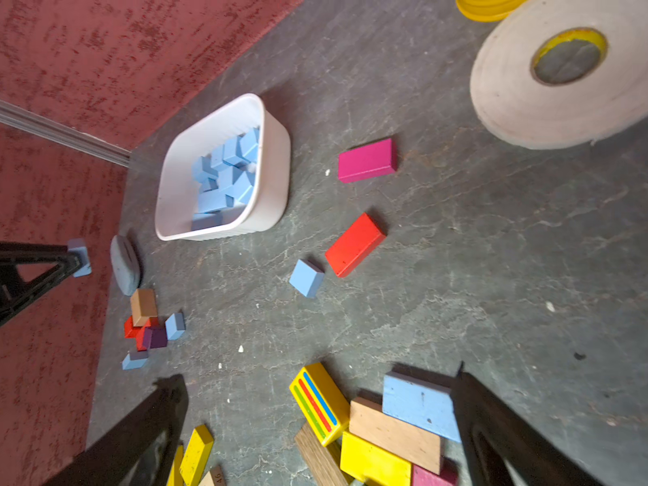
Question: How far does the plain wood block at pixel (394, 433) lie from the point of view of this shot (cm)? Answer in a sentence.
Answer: From where the picture was taken, the plain wood block at pixel (394, 433) is about 22.1 cm away.

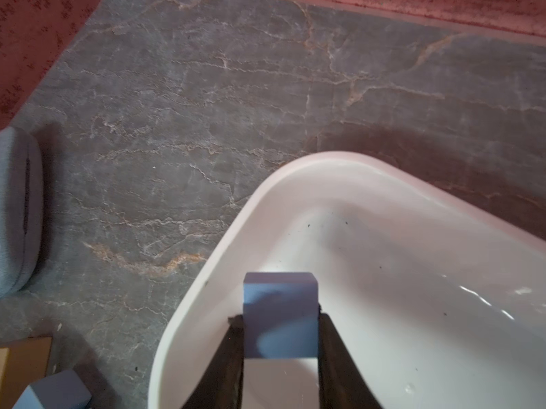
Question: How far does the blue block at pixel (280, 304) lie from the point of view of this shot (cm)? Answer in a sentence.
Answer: From where the picture was taken, the blue block at pixel (280, 304) is about 9.0 cm away.

